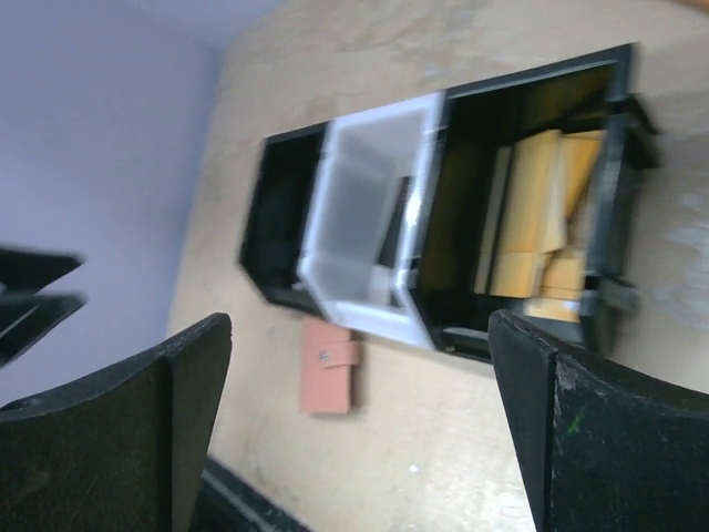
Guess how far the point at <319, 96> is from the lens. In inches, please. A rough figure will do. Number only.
22
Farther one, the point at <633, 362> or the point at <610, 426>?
point at <633, 362>
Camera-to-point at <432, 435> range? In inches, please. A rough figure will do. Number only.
14
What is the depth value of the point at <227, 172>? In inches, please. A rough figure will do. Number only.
28
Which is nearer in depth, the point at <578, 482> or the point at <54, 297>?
point at <578, 482>
